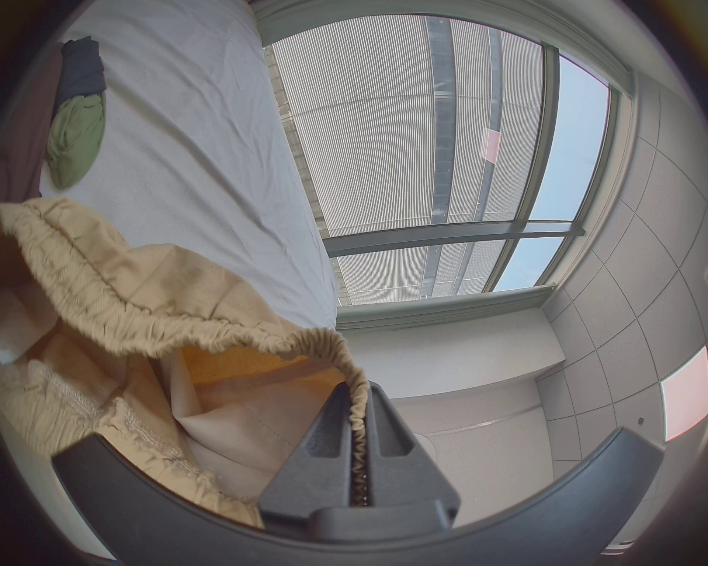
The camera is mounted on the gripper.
<question>what is distance of the point at column 461, row 230 to the camera
Roughly is fine.</question>
<answer>About 134 centimeters from the camera.</answer>
<question>Find the depth of the point at column 368, row 162. Roughly is fine.</question>
<answer>Roughly 105 centimeters from the viewpoint.</answer>
<question>What's the depth of the point at column 302, row 225 in this frame? Roughly is fine.</question>
<answer>Looks like 96 centimeters.</answer>
<question>From this vantage point, how far off is the point at column 478, row 316? Roughly is fine.</question>
<answer>204 centimeters from the camera.</answer>
<question>How far would I have to move to get from the point at column 478, row 316 to the point at column 302, row 225 in a straight line? Roughly is fine.</question>
<answer>Close to 219 centimeters.</answer>
<question>Find the difference in distance from the camera, the point at column 410, row 288 versus the point at column 379, row 154. Roughly is fine.</question>
<answer>It's 79 centimeters deeper.</answer>
<question>Quick check: how far is the point at column 525, row 288 from the point at column 410, row 288? Roughly is fine.</question>
<answer>That's roughly 145 centimeters.</answer>
<question>The point at column 379, row 154 from the point at column 368, row 162, distance? Roughly is fine.</question>
<answer>Estimated: 8 centimeters.</answer>
